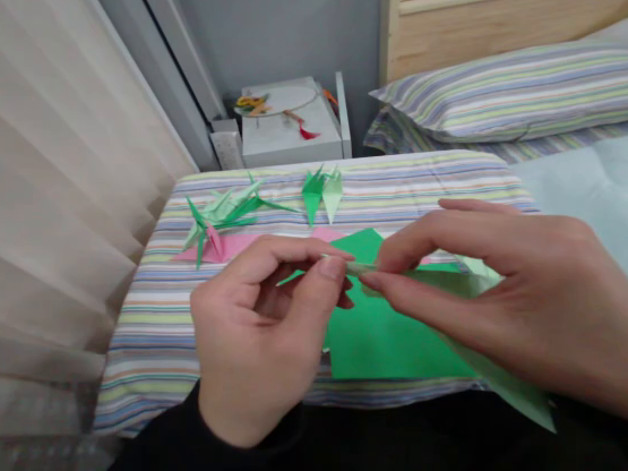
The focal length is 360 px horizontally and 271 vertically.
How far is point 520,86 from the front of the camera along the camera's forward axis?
80.9cm

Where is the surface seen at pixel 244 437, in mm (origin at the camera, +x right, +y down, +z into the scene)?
(-32, 121, 167)

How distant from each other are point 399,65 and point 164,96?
71.2 cm

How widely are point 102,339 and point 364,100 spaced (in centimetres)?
141.3

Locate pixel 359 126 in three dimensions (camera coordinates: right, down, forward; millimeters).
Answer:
(183, -604, 1485)

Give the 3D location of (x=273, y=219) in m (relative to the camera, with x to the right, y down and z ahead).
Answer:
(-0.056, -0.030, 0.476)

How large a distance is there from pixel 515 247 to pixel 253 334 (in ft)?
0.378

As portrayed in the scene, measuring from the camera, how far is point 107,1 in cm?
57.5

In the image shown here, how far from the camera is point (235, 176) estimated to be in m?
0.573

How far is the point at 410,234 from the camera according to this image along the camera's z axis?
0.162 metres

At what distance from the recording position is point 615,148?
676mm

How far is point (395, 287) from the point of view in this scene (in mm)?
167

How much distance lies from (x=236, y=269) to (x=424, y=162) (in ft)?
1.526

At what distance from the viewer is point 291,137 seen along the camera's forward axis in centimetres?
84.3

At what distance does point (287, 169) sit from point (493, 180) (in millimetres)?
296

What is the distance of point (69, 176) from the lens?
1.199 ft

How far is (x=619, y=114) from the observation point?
2.709 ft
